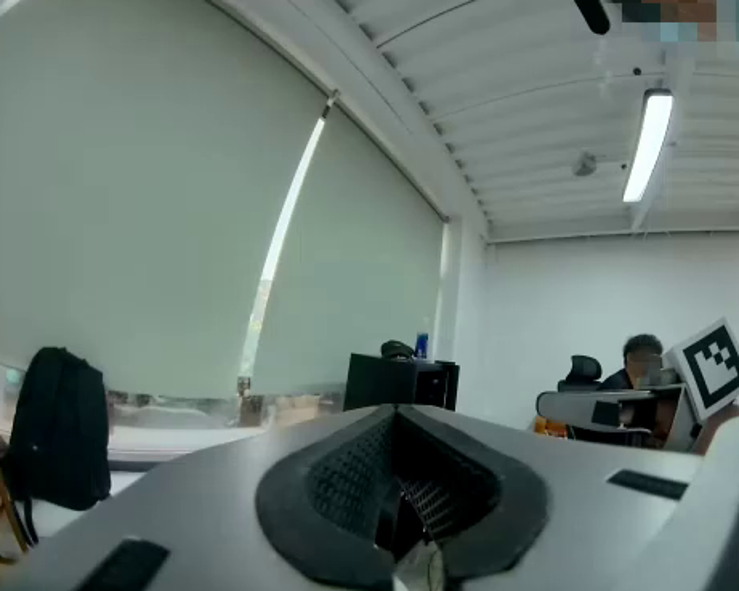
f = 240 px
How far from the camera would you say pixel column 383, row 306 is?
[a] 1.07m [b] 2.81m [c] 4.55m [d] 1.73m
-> [d]
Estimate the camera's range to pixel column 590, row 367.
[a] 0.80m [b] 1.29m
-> [b]
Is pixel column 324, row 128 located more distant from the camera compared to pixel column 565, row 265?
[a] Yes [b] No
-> [b]
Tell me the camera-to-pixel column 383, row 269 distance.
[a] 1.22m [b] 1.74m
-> [b]
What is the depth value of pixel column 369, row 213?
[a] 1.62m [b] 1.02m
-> [a]
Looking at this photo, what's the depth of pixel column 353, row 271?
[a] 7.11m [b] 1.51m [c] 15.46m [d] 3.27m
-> [b]
